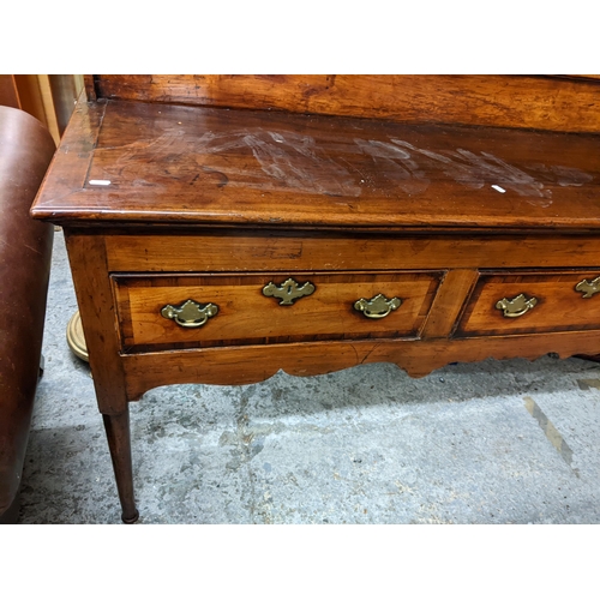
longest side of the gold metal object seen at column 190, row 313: 94 mm
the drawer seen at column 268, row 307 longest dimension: 538 mm
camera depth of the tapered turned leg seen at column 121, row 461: 1286 mm
